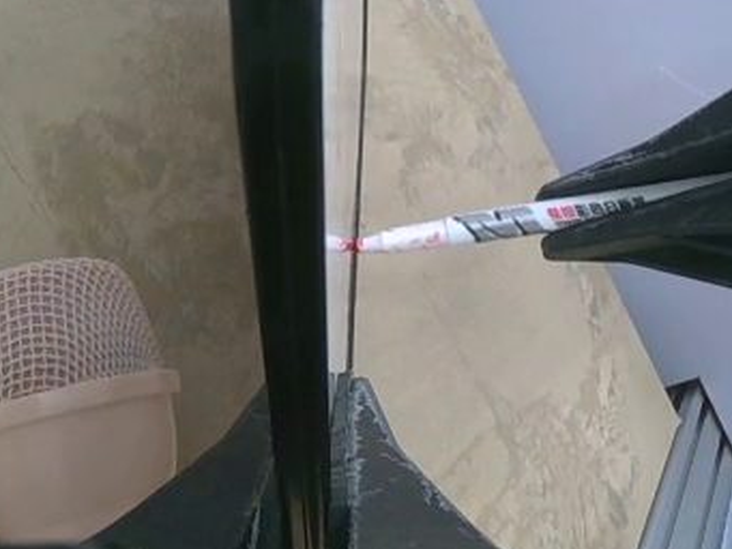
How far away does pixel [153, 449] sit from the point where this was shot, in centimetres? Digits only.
17.9
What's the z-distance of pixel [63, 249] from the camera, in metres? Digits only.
0.231
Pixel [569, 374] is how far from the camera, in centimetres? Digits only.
46.2
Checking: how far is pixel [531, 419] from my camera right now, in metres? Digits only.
0.409
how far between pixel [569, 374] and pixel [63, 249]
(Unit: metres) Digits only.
0.309
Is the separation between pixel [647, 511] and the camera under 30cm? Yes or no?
no
